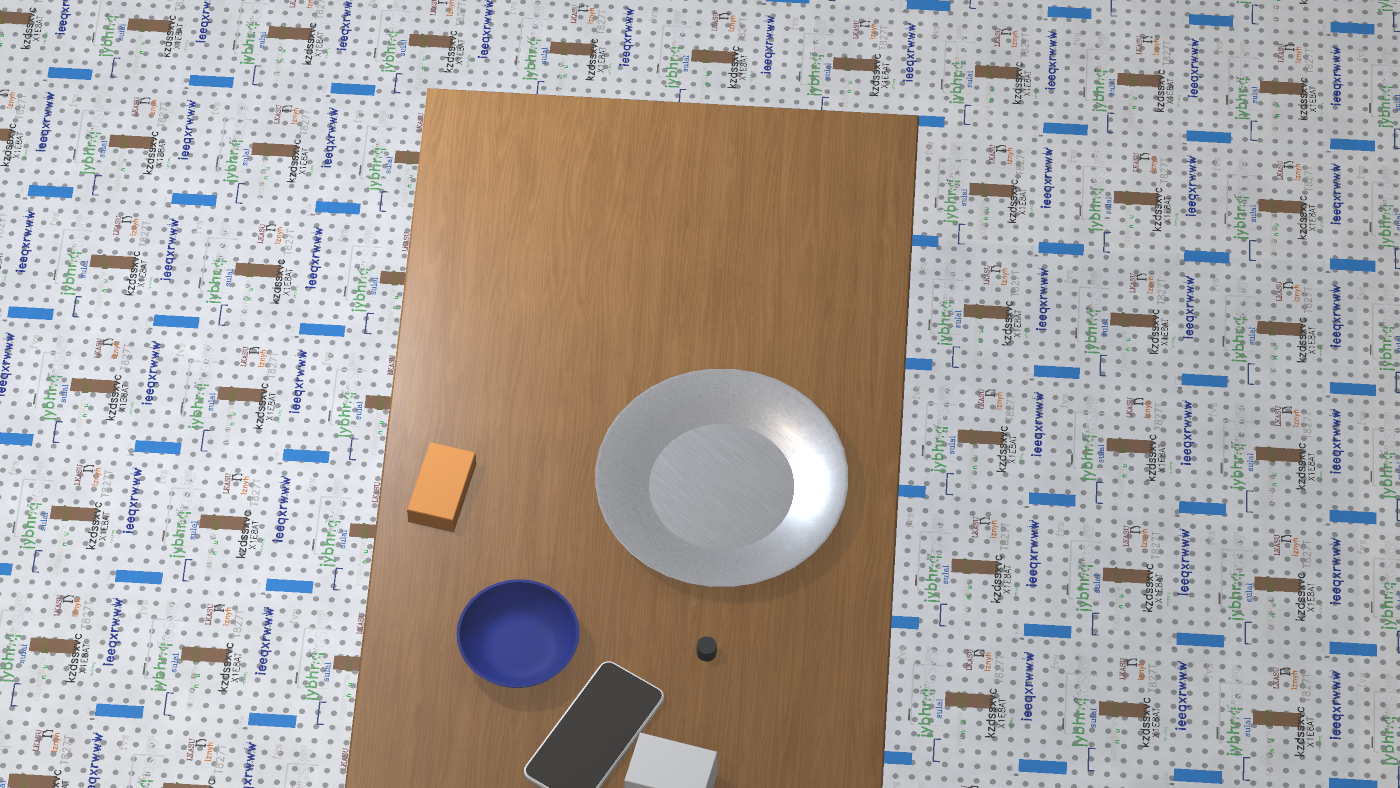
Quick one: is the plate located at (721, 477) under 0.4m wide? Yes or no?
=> Yes.
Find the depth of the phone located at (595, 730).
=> Approx. 4.75m.
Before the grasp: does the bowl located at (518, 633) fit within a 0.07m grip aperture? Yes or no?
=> No.
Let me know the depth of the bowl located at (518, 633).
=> Approx. 4.81m.
